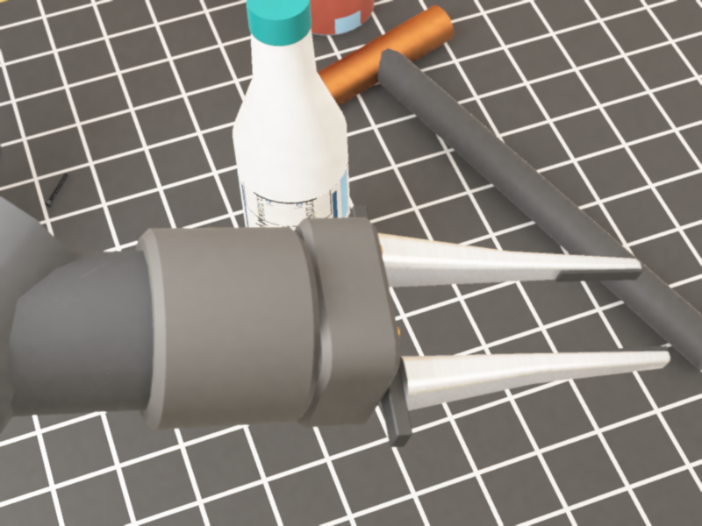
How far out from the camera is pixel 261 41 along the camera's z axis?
0.61 meters

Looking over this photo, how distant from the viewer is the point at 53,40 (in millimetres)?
921

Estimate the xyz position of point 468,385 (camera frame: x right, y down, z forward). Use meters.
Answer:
(0.042, 0.044, 0.469)

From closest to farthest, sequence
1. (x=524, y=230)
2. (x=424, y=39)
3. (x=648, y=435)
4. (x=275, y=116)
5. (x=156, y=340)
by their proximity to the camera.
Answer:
(x=156, y=340)
(x=275, y=116)
(x=648, y=435)
(x=524, y=230)
(x=424, y=39)

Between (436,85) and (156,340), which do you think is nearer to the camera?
(156,340)

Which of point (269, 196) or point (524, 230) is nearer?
point (269, 196)

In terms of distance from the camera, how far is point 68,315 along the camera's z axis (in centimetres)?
42.3

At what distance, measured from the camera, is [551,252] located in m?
0.80

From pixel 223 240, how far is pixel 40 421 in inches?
13.26

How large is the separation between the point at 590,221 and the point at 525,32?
190mm

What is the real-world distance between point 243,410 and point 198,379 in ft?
0.08

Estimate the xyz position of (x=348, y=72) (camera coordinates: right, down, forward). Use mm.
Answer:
(-1, -127, 862)

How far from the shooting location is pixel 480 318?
77.5cm

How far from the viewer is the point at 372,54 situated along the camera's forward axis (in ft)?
2.85

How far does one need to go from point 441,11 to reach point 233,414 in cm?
51.0

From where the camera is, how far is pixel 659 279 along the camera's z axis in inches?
29.96

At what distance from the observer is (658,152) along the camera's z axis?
2.783 ft
